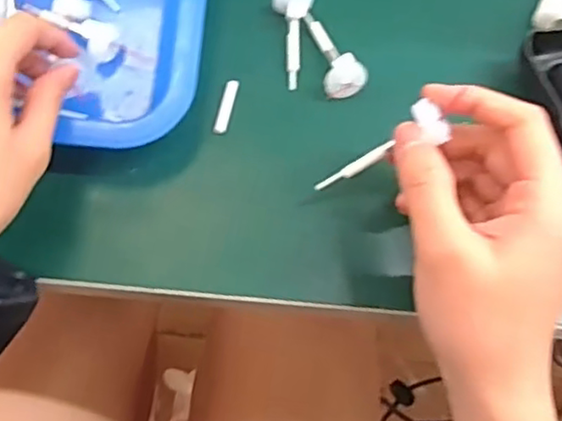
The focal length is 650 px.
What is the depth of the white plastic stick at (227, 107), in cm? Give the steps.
Endpoints: (234, 79), (218, 135)
True size ≈ 3.1 cm
Apparent size = √((234 − 218)² + (135 − 79)²) = 58 px
Distance = focal length × true size / apparent size = 650 × 3.1 / 58 = 34.7 cm
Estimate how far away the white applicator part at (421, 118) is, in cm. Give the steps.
Endpoints: (319, 190), (429, 100)
True size ≈ 6.5 cm
Apparent size = √((429 − 319)² + (190 − 100)²) = 142 px
Distance = focal length × true size / apparent size = 650 × 6.5 / 142 = 29.8 cm
